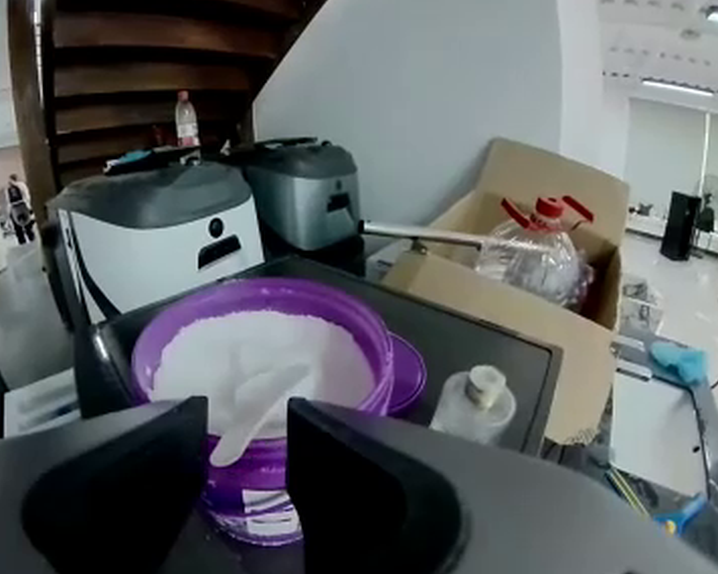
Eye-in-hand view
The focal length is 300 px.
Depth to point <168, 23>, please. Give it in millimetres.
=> Estimated at 838 millimetres.
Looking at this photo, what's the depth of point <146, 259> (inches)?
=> I'd say 22.1 inches.
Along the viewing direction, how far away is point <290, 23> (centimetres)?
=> Approximately 123.2 centimetres.
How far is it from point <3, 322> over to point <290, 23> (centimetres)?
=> ~291.4 centimetres
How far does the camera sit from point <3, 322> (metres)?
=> Looks like 1.279 metres.
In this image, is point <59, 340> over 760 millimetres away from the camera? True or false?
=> True
